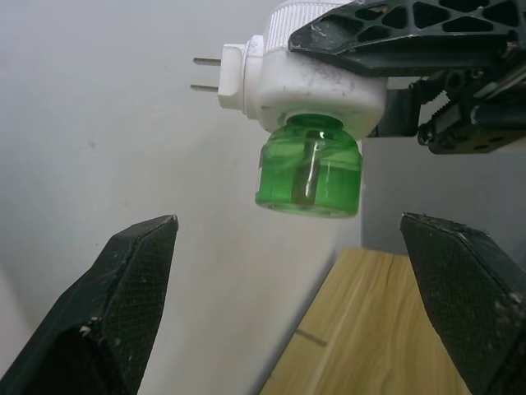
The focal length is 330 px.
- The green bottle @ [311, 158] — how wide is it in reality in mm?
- approx. 39 mm
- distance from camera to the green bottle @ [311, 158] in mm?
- approx. 115 mm
